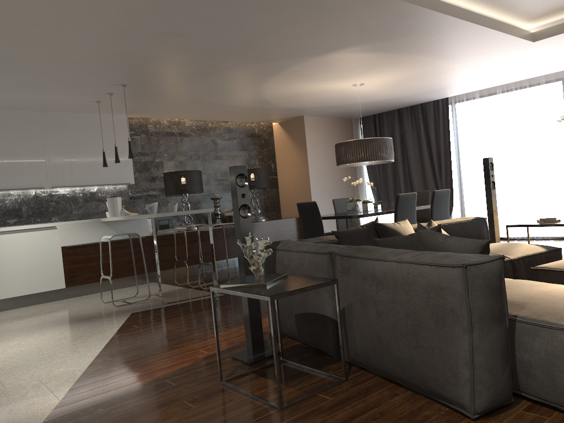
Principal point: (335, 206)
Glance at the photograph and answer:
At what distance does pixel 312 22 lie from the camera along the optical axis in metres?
4.12

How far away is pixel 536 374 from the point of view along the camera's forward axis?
211 cm

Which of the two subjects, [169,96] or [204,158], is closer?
[169,96]

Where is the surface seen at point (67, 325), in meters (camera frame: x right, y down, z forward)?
(-2.60, 1.15, 4.71)

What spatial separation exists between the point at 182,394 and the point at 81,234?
454cm

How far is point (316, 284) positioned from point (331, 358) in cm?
74

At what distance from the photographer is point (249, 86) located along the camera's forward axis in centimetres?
616

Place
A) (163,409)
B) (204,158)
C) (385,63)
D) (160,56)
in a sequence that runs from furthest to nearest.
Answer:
(204,158)
(385,63)
(160,56)
(163,409)

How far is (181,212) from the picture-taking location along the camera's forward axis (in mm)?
5328

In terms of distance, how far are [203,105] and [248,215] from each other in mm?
4353

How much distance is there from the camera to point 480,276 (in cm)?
206

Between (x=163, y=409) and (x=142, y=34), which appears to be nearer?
(x=163, y=409)

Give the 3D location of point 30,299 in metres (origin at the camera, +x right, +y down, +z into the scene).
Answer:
(-3.79, 1.16, 6.01)

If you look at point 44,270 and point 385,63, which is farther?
point 44,270

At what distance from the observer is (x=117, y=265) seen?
6683 millimetres

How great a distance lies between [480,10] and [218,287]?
3.74m

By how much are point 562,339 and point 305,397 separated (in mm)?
1247

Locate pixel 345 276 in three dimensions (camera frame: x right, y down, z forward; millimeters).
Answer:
(56, 400, 2785)

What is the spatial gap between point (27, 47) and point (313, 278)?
3.33 metres

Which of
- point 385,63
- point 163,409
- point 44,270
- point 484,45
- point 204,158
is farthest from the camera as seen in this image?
point 204,158

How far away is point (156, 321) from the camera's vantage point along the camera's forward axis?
4527 mm

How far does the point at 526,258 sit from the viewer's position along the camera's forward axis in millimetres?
3935

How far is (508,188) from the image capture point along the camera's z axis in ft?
26.6
